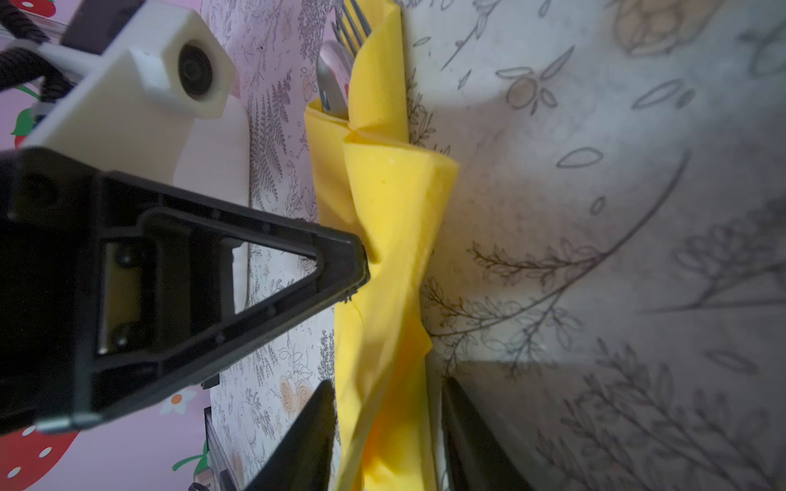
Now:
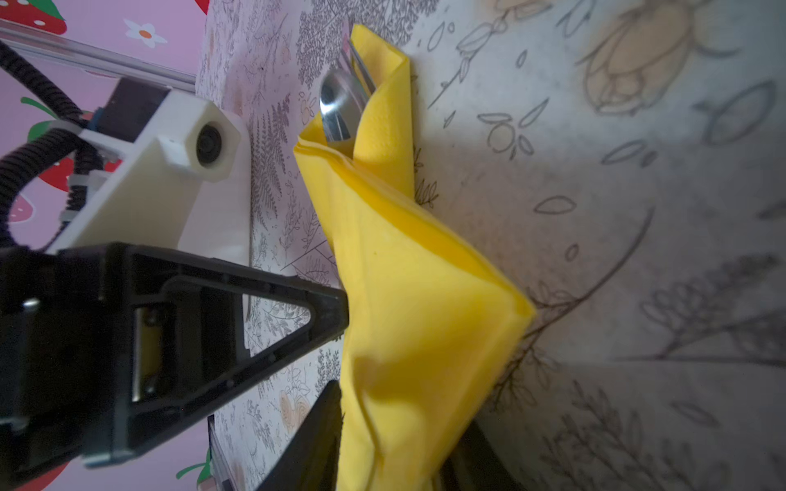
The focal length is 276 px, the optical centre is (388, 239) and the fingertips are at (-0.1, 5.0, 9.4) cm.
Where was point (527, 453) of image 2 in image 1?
[546, 417]
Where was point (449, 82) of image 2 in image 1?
[465, 41]
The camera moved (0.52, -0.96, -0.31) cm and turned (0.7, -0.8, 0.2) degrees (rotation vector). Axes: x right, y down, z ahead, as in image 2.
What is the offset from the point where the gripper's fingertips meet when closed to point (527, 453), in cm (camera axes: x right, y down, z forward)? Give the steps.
In image 1: (546, 417)
Lens distortion: small, but non-square pixels can throw off triangulation
Depth by eye ~ 7.5 cm
Right of the camera ~ 3.8 cm
Down from the camera ~ 5.5 cm
Offset = (right, down, depth) - fingertips = (3.8, 5.5, 7.5) - (-0.1, 5.0, 9.4) = (3.9, 0.5, -1.9) cm
Would closing now pinch that exact spot? maybe
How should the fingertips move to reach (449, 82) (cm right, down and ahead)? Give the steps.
In image 1: (465, 41)
Lens distortion: small
Corrected for the turn = (465, 41) rotated by (-0.7, 0.8, -0.2) degrees = (468, 45)
Disparity in y = 45 - 82 = -37 px
Pixels from centre = 45 - 239 = -194 px
Depth = (focal length * move down - pixels from centre * move ahead) / disparity = (276 * (-0.96) - (-194) * (-0.31)) / (-37) = (-264.96 - 60.14) / (-37) = -325.1 / (-37) = 8.8 cm
Right of the camera ~ 1.9 cm
Down from the camera ~ -4.7 cm
Offset = (right, down, depth) - fingertips = (1.9, -4.7, 8.8) - (-0.1, 5.0, 9.4) = (2.0, -9.7, -0.6) cm
Would closing now pinch that exact spot? no
